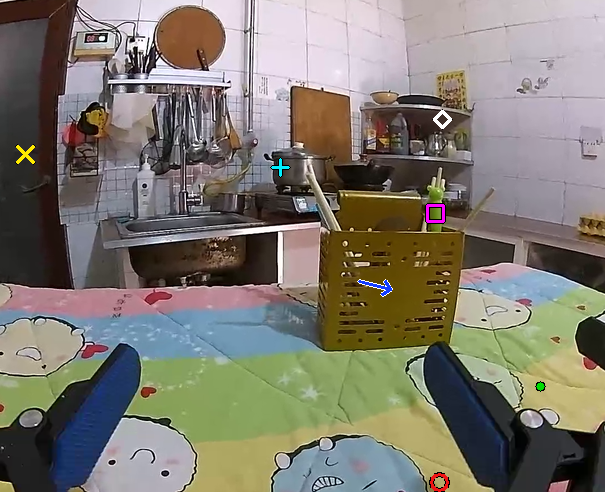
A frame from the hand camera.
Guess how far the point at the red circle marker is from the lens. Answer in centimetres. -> 16.9cm
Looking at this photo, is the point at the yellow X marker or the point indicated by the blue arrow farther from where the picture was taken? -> the point at the yellow X marker
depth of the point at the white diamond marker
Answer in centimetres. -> 204.1cm
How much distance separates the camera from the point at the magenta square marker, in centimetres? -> 40.1cm
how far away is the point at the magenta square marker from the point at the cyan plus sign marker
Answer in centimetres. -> 116.6cm
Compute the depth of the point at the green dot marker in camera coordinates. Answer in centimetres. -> 25.1cm
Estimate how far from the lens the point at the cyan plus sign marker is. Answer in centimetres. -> 149.5cm
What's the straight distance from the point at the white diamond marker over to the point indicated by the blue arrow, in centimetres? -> 208.4cm
